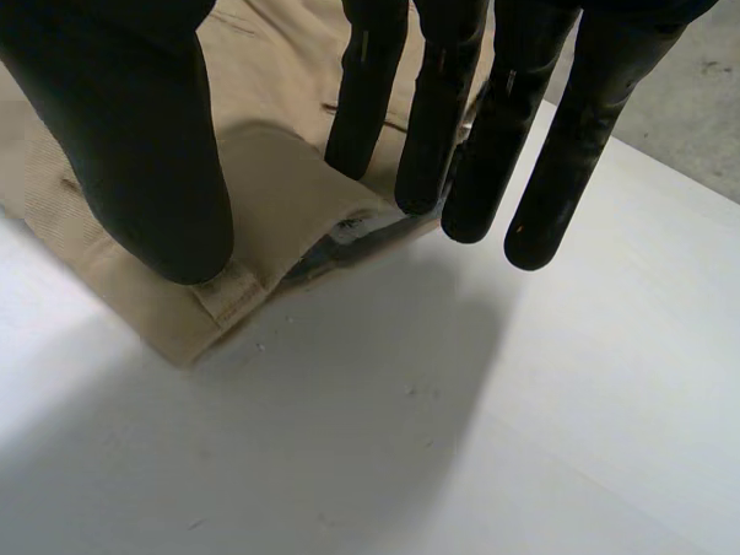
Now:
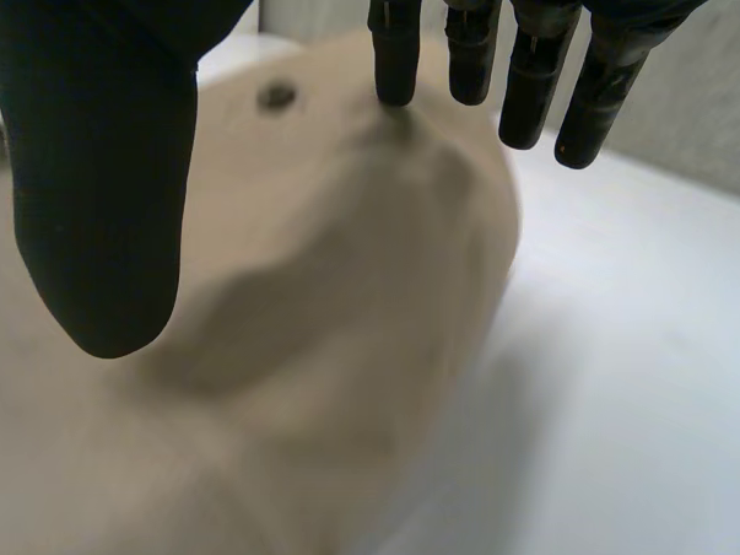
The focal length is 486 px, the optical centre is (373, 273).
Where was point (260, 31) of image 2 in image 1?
out of view
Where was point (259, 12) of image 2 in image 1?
out of view
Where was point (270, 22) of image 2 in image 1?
out of view
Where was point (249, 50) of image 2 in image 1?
out of view
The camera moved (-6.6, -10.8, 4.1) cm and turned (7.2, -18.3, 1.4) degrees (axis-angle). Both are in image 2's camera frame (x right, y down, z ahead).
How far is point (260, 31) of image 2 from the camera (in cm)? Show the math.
In image 1: out of view, so can't triangulate
Depth ≈ 85.0 cm
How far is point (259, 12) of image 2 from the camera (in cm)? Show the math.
In image 1: out of view, so can't triangulate
Depth ≈ 83.3 cm
